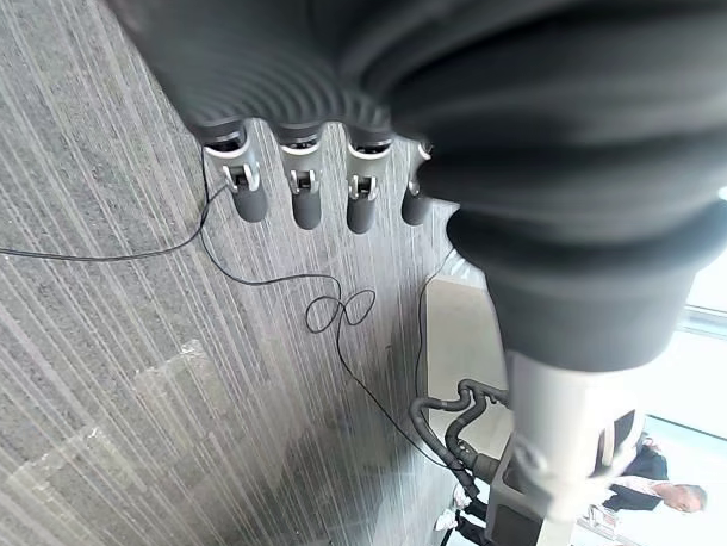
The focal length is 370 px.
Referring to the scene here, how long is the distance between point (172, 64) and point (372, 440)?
1625mm

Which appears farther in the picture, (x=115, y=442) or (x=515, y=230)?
(x=115, y=442)

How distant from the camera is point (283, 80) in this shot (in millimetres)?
79

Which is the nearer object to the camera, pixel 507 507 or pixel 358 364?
pixel 507 507

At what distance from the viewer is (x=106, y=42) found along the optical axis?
1.801 ft

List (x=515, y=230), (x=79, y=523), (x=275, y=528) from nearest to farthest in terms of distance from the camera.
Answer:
1. (x=515, y=230)
2. (x=79, y=523)
3. (x=275, y=528)

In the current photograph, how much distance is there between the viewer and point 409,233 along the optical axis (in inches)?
55.99

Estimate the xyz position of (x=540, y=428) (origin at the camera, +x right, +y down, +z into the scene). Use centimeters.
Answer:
(3.7, 3.2, 7.5)

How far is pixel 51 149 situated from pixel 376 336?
3.478 feet

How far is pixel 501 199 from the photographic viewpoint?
0.201 ft

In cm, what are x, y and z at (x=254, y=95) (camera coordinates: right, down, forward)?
(-2.4, -3.9, 8.7)

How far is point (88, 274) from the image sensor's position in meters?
0.583

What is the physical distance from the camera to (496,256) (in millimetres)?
66

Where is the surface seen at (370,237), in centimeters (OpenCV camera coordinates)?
(2.1, -11.2, 120.6)

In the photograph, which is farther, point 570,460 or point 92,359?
point 92,359

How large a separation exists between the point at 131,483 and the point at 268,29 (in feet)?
2.899

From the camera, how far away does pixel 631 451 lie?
10.9 centimetres

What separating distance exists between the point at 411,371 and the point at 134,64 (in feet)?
4.899

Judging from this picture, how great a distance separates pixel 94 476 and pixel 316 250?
0.654m

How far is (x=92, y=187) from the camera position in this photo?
567 millimetres

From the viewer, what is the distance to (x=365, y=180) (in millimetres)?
146

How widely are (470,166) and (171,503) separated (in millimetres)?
978

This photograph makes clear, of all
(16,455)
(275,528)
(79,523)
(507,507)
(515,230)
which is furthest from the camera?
(275,528)
